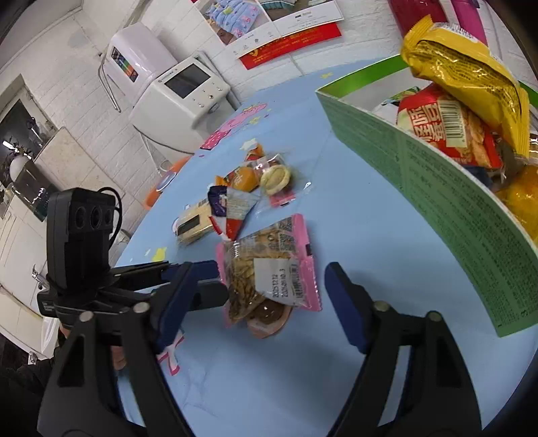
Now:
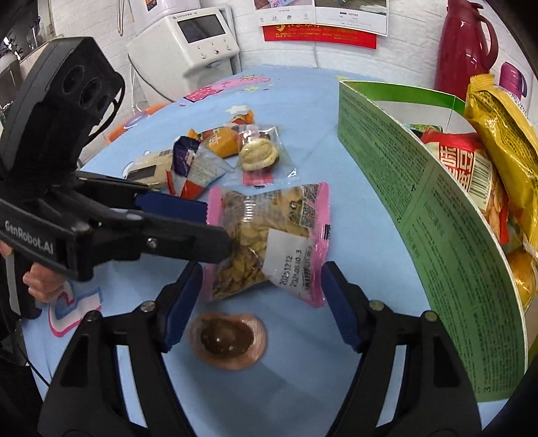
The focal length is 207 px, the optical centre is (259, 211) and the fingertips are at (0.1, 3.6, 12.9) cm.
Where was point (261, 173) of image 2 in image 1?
[283, 193]
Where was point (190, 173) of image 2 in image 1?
[228, 212]
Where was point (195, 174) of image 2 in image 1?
[232, 212]
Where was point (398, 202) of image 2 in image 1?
[395, 174]
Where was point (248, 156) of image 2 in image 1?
[268, 183]
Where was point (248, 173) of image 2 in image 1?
[273, 196]
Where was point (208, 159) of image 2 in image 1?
[238, 196]
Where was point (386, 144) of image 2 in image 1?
[366, 131]
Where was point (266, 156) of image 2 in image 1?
[281, 179]
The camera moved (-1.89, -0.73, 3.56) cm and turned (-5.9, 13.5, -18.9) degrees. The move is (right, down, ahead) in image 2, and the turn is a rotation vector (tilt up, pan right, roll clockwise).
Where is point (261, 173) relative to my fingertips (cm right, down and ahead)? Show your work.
In image 1: (283, 193)
Lens distortion: small
Without the rotation = (283, 193) rotated by (5.9, -13.5, 18.9) degrees = (243, 172)
Parallax in x = 243 - 261 = -18 px
Pixels from centre = 243 - 259 = -16 px
Depth = (focal length · move right - pixels from centre · move ahead) / parallax = (207 · (-1.89) - (-16) · 3.56) / (-18) = (-391.23 - (-56.96)) / (-18) = -334.27 / (-18) = 18.6 cm
Right of the camera = (x - centre x) · depth / focal length = (261 - 259) · 18.6 / 207 = 0.2 cm
Down from the camera = (y - centre y) · depth / focal length = (173 - 211) · 18.6 / 207 = -3.4 cm
From the fingertips = (right, down, depth) - fingertips = (0.2, -3.4, 18.6) - (0.1, 3.6, 12.9) = (0.1, -7.0, 5.7) cm
Is that point where the fingertips would close? no
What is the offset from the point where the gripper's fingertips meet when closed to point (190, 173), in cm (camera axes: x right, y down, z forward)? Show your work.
In image 1: (228, 212)
Lens distortion: small
Without the rotation = (228, 212) rotated by (5.9, -13.5, 18.9) degrees = (181, 171)
Parallax in x = 181 - 190 = -9 px, too small to triangulate
Depth ≈ 16.7 cm
Right of the camera ≈ -5.9 cm
Down from the camera ≈ -3.2 cm
From the fingertips = (right, down, depth) - fingertips = (-5.9, -3.2, 16.7) - (0.1, 3.6, 12.9) = (-6.0, -6.8, 3.8) cm
Is that point where the fingertips would close? no
